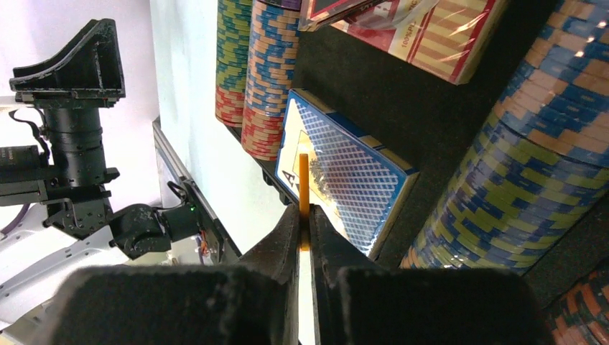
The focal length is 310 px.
Q: Estimate, in the real 3D scene, the distance from the red card box seen at column 431, row 36 to the blue patterned card box seen at column 352, row 169. (Unit: meters)
A: 0.070 m
Q: Now find how far the spot at column 336, row 175 is from the spot at column 414, row 18. (Unit: meters)
A: 0.084 m
Q: Roughly how much farther back than the spot at column 410, row 73 is the spot at column 257, row 167 in meters?
A: 0.249 m
Q: What's the depth to the blue patterned card box seen at column 352, row 169 in meters?
A: 0.158 m
Q: nearer the camera? the spot at column 44, row 83 or the spot at column 414, row 18
A: The spot at column 414, row 18
